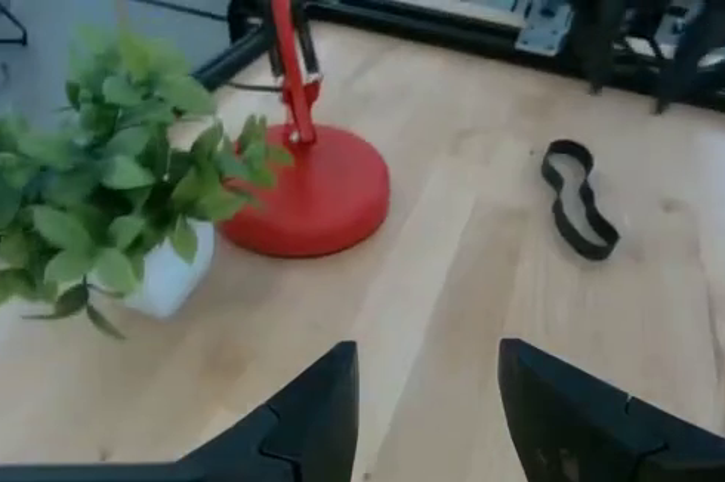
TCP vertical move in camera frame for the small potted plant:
up
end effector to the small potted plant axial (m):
0.12
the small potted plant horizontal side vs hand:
left
